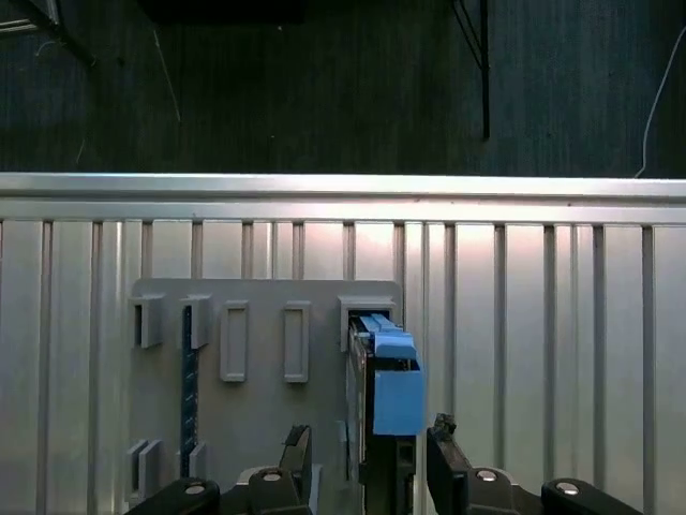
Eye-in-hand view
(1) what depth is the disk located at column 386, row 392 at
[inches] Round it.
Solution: 7 in, roughly.
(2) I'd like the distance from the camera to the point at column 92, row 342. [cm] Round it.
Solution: Looks like 33 cm.
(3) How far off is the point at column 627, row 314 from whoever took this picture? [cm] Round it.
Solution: The depth is 33 cm.
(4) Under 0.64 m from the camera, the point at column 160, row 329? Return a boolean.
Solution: True
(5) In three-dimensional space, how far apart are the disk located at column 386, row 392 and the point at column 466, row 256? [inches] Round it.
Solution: approx 7 in
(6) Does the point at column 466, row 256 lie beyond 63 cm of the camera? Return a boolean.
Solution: False
